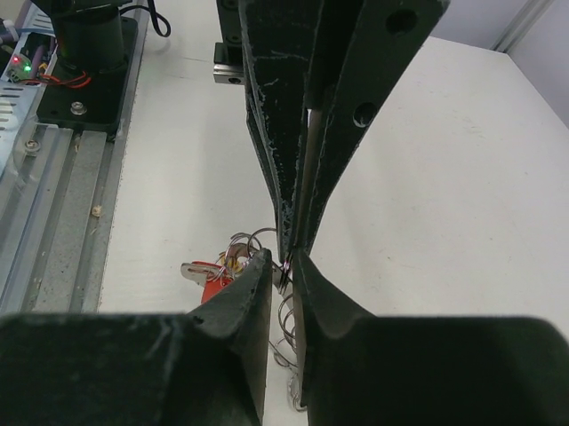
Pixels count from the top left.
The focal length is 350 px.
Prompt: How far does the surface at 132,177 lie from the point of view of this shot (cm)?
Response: 31

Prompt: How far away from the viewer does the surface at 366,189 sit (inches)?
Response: 15

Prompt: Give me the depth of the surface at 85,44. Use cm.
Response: 34

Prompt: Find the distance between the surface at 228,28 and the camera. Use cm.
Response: 12

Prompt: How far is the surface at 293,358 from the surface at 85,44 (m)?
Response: 0.35

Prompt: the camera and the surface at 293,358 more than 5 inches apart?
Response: yep

